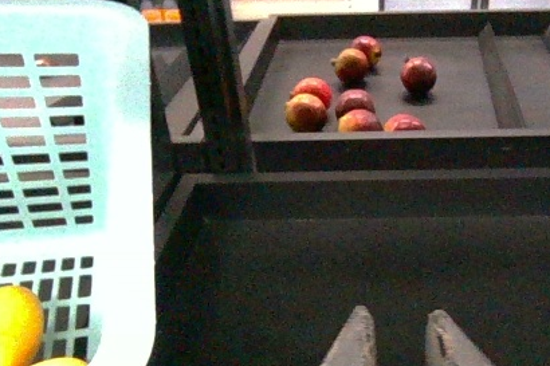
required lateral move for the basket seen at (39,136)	left
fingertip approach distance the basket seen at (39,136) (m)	0.261
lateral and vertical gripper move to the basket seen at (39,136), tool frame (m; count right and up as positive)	[-0.223, -0.068]
